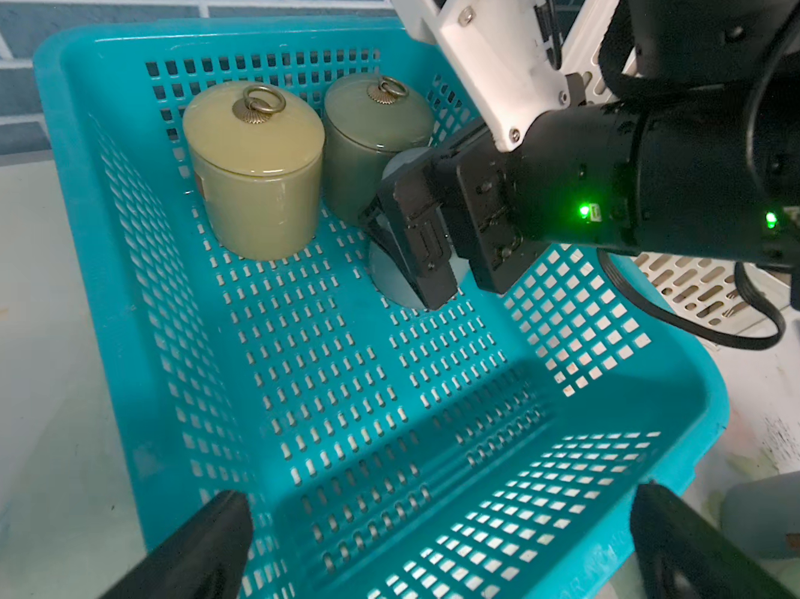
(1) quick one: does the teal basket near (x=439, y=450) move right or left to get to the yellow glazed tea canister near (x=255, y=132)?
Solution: Left
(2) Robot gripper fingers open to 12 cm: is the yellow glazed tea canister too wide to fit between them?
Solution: Nope
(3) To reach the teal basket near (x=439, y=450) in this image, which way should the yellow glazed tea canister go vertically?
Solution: Down
